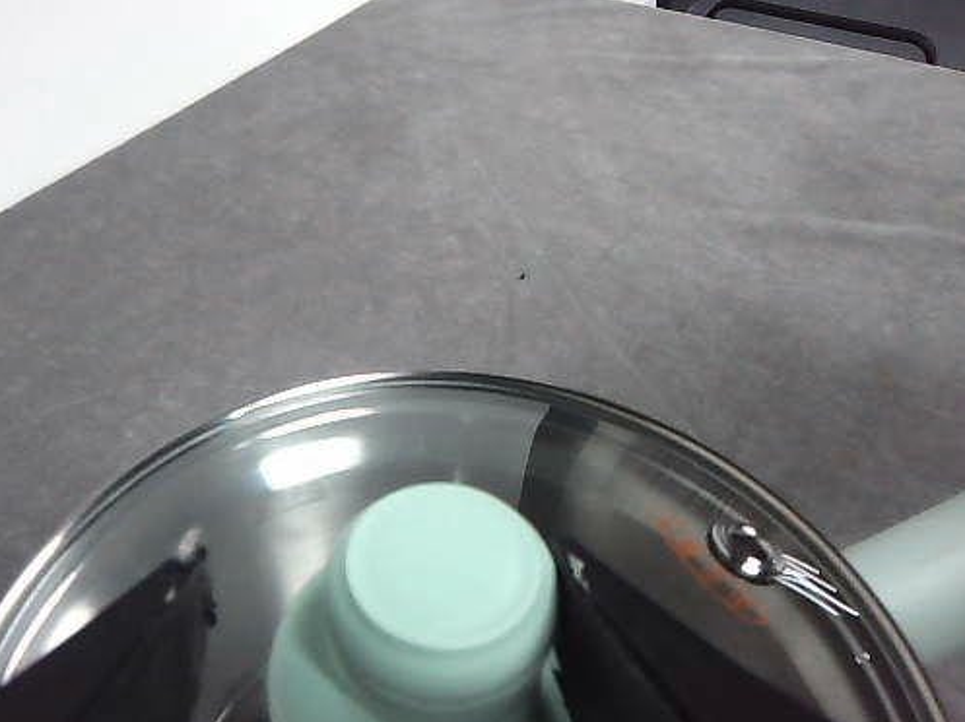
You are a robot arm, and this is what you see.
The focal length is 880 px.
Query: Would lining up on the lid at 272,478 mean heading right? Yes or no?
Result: no
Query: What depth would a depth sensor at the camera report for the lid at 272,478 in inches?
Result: 8 in
